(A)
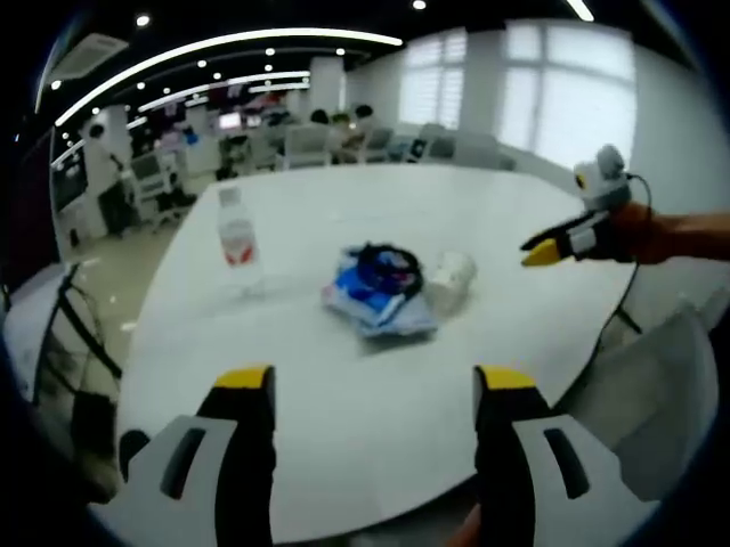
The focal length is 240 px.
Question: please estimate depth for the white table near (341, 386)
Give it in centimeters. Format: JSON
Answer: {"value_cm": 24.8}

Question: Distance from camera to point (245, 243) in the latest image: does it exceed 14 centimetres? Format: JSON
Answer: {"value": true}

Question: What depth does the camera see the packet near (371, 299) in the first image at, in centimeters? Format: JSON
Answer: {"value_cm": 33.6}

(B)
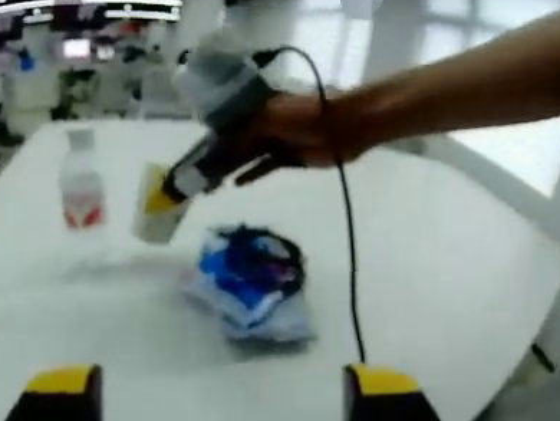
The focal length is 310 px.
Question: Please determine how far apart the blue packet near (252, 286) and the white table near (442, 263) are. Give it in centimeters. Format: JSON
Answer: {"value_cm": 45.5}

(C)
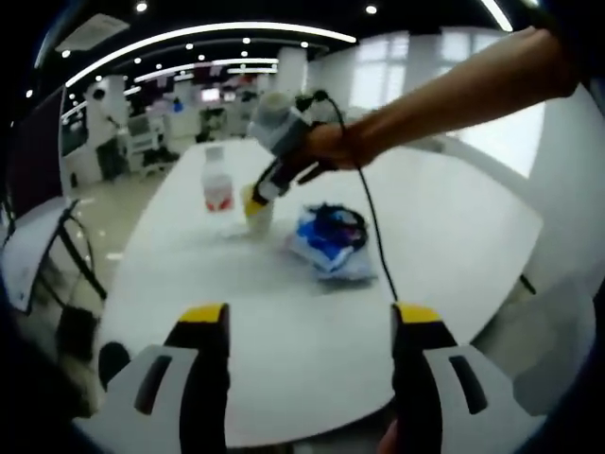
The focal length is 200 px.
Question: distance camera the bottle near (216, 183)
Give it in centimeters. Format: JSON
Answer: {"value_cm": 30.0}

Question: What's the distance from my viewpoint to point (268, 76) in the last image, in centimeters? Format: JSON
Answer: {"value_cm": 448.5}

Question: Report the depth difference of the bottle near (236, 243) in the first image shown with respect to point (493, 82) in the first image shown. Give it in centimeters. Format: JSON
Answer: {"value_cm": -177.9}

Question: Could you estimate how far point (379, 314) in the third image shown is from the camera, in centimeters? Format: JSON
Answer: {"value_cm": 26.0}

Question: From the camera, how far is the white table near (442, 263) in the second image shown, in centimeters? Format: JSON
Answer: {"value_cm": 58.2}

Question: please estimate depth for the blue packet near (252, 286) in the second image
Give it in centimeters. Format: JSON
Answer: {"value_cm": 34.2}

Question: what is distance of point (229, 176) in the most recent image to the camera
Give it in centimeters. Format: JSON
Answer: {"value_cm": 32.0}

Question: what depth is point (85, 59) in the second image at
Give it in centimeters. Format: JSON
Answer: {"value_cm": 237.1}

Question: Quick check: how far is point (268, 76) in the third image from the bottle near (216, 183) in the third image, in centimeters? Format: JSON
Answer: {"value_cm": 591.1}

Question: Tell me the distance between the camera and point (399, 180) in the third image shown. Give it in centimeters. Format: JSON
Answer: {"value_cm": 71.9}

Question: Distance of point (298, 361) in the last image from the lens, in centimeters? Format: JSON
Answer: {"value_cm": 19.8}

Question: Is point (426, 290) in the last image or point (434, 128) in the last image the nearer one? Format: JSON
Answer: {"value": "point (434, 128) in the last image"}

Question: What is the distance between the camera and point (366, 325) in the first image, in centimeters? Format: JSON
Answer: {"value_cm": 30.7}

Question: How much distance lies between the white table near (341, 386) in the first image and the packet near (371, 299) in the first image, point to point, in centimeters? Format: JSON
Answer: {"value_cm": 13.0}

